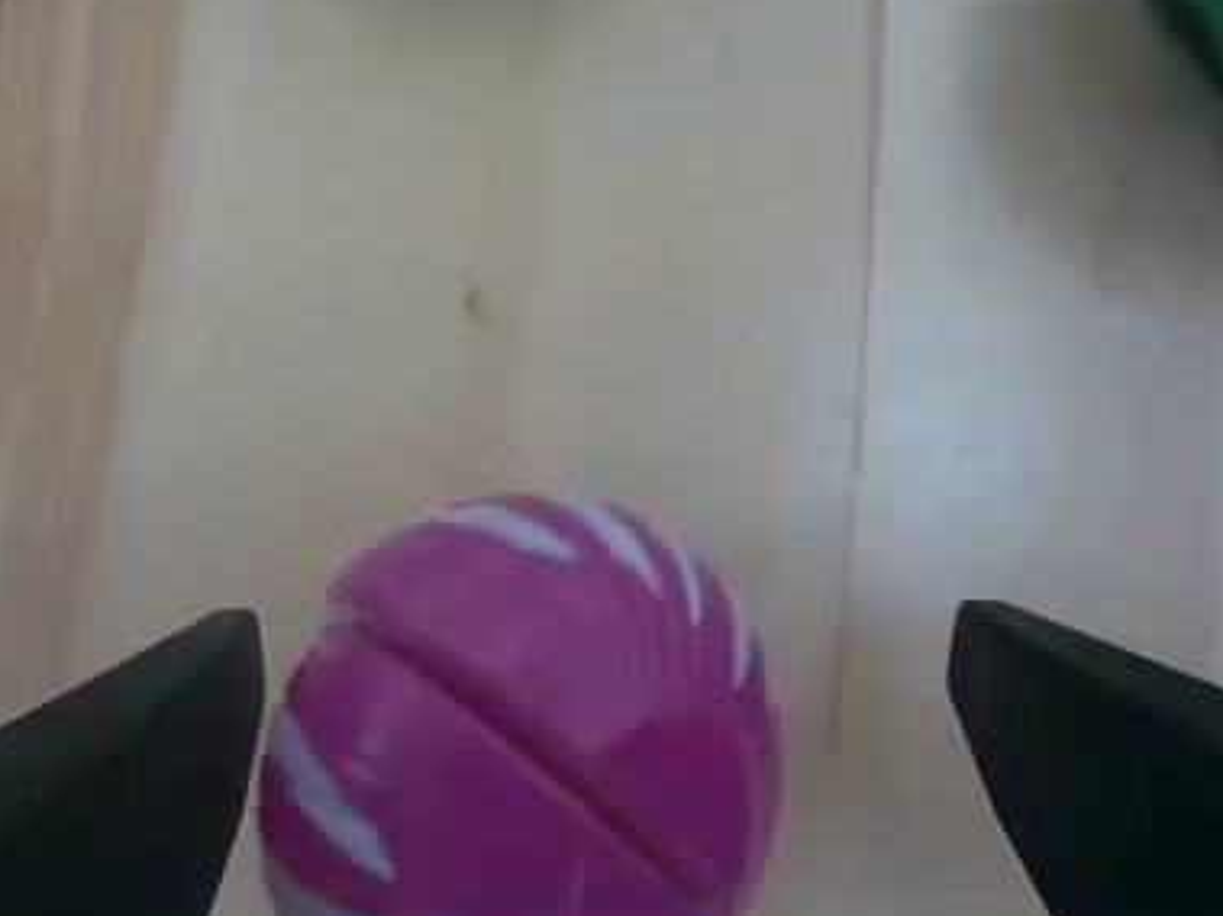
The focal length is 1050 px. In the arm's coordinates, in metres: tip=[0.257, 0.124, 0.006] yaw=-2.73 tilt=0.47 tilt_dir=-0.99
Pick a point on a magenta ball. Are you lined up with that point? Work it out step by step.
Magenta ball: at (517, 814)
Spot straight below the gripper: (612, 642)
Offset right in the picture ≈ -0.007 m
Offset up in the picture ≈ -0.012 m
Picture right, in the arm's axes = (cos(yaw), sin(yaw)) = (cos(-2.73), sin(-2.73)) = (-0.916, -0.400)
Picture up, in the arm's axes = (-sin(yaw), cos(yaw)) = (0.400, -0.916)
Move = offset right × picture right + offset up × picture up = -0.007 × (-0.916, -0.400) + (-0.012) × (0.400, -0.916) = (0.002, 0.014) m
Goal = tip + move = (0.257, 0.124) + (0.002, 0.014) = (0.259, 0.138) m
Distance to move = √(0.002² + 0.014²) = 0.014 m
Lined up (within 0.02 m)? 0.014 < 0.02, so yes
